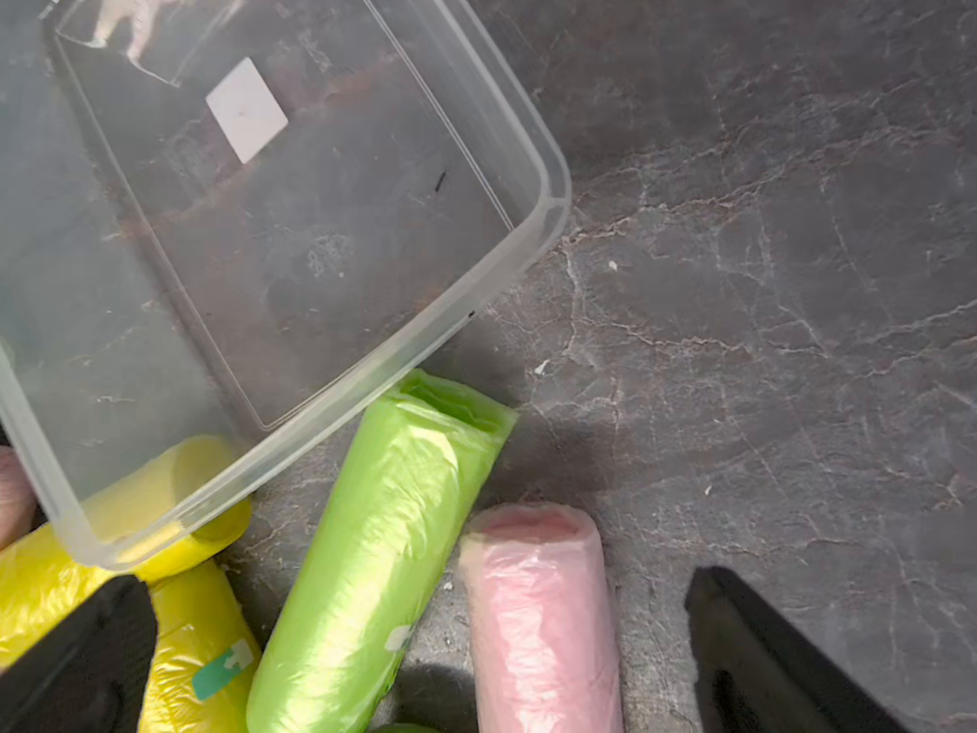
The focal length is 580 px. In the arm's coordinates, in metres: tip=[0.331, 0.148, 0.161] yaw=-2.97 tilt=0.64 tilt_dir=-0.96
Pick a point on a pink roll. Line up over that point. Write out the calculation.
Pink roll: pixel (533, 564)
Spot straight below the gripper: (530, 464)
Gap right in the picture ~ 0.005 m
Gap up in the picture ~ -0.022 m
Picture right, in the arm's axes = (cos(yaw), sin(yaw)) = (cos(-2.97), sin(-2.97)) = (-0.985, -0.171)
Picture up, in the arm's axes = (-sin(yaw), cos(yaw)) = (0.171, -0.985)
Move = gap right * picture right + gap up * picture up = 0.005 * (-0.985, -0.171) + (-0.022) * (0.171, -0.985) = (-0.009, 0.021) m
Target = tip + move = (0.331, 0.148) + (-0.009, 0.021) = (0.322, 0.169) m
Distance to move = sqrt((-0.009)**2 + 0.021**2) = 0.023 m
Lined up before the move (within 0.02 m)? 0.023 >= 0.02, so no
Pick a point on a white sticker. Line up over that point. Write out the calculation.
White sticker: pixel (249, 115)
Spot straight below the gripper: (530, 464)
Gap right in the picture ~ -0.133 m
Gap up in the picture ~ 0.151 m
Picture right, in the arm's axes = (cos(yaw), sin(yaw)) = (cos(-2.97), sin(-2.97)) = (-0.985, -0.171)
Picture up, in the arm's axes = (-sin(yaw), cos(yaw)) = (0.171, -0.985)
Move = gap right * picture right + gap up * picture up = -0.133 * (-0.985, -0.171) + 0.151 * (0.171, -0.985) = (0.157, -0.126) m
Target = tip + move = (0.331, 0.148) + (0.157, -0.126) = (0.488, 0.022) m
Distance to move = sqrt(0.157**2 + (-0.126)**2) = 0.201 m
Lined up before the move (within 0.02 m)? 0.201 >= 0.02, so no
